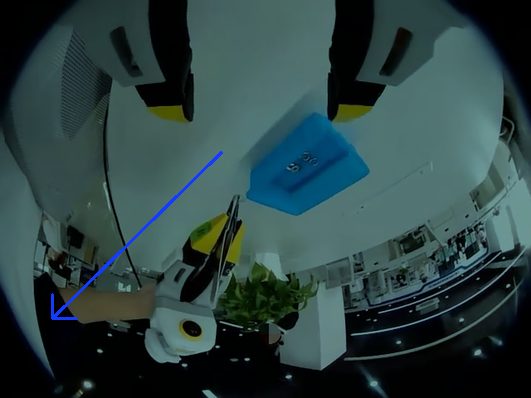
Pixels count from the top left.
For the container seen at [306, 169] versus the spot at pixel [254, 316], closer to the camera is the container seen at [306, 169].
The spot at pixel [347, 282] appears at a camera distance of 205.4 cm.
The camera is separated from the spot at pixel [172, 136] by 22.4 cm.
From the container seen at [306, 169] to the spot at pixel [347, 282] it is 242.9 cm.
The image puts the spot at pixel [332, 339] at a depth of 232.6 cm.
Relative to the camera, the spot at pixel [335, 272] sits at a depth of 229.9 cm.
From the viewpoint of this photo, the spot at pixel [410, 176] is 31.2 cm away.
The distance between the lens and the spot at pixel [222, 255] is 18.1 cm.
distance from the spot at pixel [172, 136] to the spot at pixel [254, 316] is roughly 66.9 cm
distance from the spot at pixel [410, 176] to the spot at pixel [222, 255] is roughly 44.2 cm
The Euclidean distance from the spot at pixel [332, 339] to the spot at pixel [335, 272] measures 161.1 cm.
